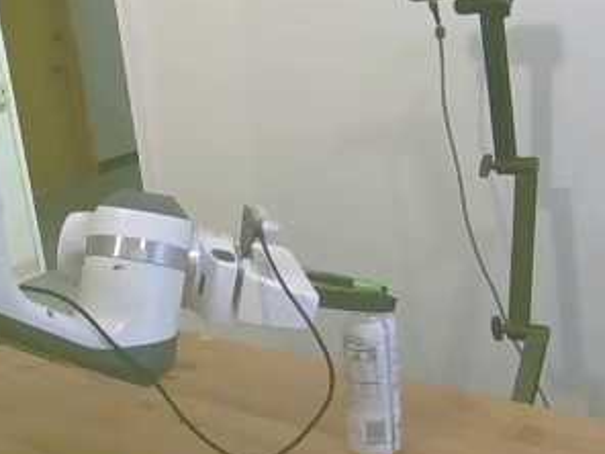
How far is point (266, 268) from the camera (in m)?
0.838
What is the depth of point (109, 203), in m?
0.735
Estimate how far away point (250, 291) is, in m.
0.762
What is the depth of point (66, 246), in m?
0.799
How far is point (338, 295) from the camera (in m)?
0.830
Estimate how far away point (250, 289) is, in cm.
76.2
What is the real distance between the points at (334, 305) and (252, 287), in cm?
11.7
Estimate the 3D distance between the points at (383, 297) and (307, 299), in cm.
12.5
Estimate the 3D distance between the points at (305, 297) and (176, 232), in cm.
13.8
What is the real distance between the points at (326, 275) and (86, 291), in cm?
28.2
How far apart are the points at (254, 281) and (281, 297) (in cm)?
2.9
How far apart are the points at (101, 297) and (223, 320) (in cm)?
12.9
